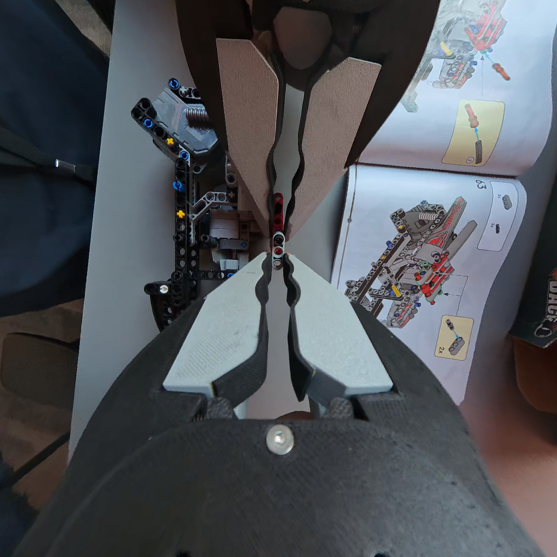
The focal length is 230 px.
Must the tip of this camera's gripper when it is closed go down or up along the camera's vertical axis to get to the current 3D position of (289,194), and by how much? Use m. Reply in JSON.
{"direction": "up", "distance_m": 0.058}

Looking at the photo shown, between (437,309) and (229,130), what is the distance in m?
0.204

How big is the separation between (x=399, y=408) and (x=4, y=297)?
342 millimetres

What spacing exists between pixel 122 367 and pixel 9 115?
0.240 metres

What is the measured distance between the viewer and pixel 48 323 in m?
1.097

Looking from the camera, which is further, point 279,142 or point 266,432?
point 279,142

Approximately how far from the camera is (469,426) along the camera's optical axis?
20.8 cm

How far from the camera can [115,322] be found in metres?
0.231

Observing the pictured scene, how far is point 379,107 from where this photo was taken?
0.098 meters

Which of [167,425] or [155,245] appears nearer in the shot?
[167,425]

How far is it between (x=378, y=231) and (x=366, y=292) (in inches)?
2.06

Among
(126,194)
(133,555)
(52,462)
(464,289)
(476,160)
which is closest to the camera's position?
(133,555)

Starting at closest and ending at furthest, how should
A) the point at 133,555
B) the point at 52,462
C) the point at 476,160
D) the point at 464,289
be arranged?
1. the point at 133,555
2. the point at 476,160
3. the point at 464,289
4. the point at 52,462

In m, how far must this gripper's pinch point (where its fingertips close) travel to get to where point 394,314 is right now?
0.121

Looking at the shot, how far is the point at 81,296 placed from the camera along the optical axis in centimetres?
33.1

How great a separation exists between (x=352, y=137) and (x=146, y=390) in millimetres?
126

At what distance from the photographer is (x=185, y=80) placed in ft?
0.647

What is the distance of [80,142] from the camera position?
24.3cm

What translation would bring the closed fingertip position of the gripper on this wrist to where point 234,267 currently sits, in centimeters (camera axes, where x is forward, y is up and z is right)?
(2.7, -0.5, -3.3)

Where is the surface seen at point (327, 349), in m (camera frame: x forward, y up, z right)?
(0.075, -0.023, 0.016)

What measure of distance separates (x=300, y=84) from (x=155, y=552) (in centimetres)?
17.3

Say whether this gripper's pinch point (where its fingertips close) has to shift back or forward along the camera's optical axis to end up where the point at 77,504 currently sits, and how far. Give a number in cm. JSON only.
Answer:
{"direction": "back", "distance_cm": 10.9}

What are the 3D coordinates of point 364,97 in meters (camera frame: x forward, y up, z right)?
(0.096, 0.075, 0.035)

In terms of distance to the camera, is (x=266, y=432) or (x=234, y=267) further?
(x=234, y=267)

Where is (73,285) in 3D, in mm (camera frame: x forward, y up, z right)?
(296, -9, -260)

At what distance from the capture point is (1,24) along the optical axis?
183 millimetres

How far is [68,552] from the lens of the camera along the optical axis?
3.6 centimetres
